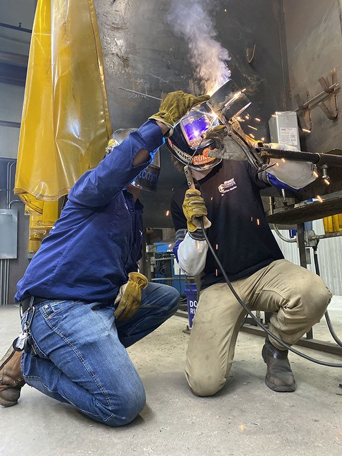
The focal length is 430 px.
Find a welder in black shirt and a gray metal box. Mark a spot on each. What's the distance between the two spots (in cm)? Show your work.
Welder in black shirt: pixel (239, 264), depth: about 195.4 cm
Gray metal box: pixel (285, 128), depth: about 248.4 cm
Gap across the image: about 82.0 cm
Depth gap = 248.4 - 195.4 = 53.0 cm
Straight-line distance = sqrt(gap across the image^2 + depth gap^2) = sqrt(82.0^2 + 53.0^2) = 97.6 cm
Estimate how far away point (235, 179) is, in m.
2.057
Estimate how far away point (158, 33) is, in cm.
248.6
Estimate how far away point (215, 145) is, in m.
2.060
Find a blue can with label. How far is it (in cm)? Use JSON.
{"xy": [191, 301], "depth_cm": 300.6}
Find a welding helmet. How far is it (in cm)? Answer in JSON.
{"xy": [194, 140], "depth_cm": 205.6}
